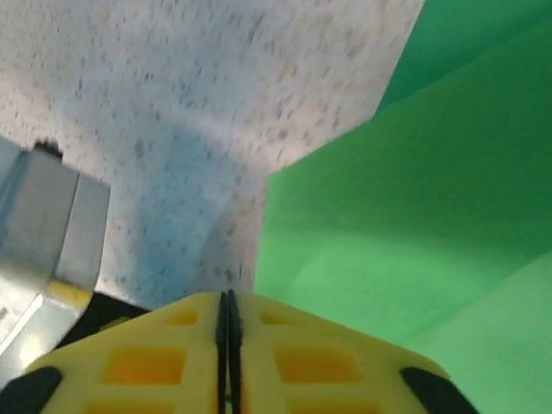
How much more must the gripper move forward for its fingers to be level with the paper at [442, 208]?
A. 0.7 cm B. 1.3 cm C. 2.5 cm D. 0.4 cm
C.
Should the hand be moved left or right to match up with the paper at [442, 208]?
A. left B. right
B.
